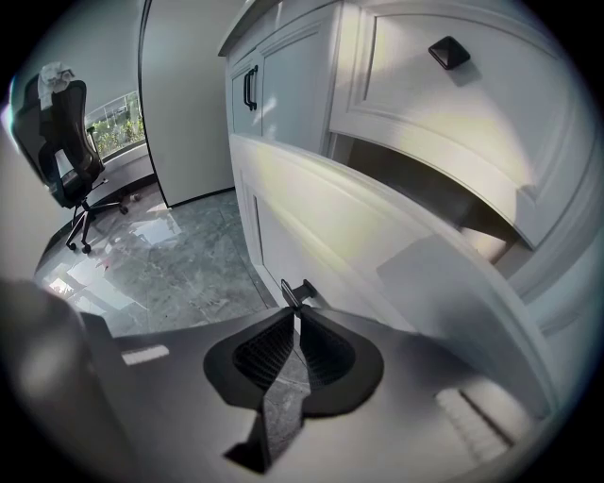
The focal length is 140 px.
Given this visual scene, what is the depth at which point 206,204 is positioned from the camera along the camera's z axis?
782 mm

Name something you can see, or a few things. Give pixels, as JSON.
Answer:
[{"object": "small black knob", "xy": [300, 293]}, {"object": "white panelled drawer", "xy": [377, 250]}]

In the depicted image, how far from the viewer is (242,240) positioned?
606 mm

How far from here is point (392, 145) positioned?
12.6 centimetres

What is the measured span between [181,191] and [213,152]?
315 mm

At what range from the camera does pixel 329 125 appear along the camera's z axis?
0.179 m

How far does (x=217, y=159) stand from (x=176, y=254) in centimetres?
61.4

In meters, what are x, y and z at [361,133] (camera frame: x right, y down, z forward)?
(0.082, -0.135, 0.147)

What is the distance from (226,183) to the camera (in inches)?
34.18

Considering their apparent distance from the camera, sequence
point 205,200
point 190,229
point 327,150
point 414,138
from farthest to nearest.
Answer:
point 205,200
point 190,229
point 327,150
point 414,138

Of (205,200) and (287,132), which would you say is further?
(205,200)

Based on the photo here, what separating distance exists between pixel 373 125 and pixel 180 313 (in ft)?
2.135

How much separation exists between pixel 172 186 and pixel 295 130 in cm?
89.1

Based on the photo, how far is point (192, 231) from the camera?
618 mm

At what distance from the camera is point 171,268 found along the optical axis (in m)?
0.465

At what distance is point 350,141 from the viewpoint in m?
0.209

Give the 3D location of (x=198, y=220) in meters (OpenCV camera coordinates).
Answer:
(-0.535, -0.102, 0.678)

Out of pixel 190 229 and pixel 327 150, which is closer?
pixel 327 150
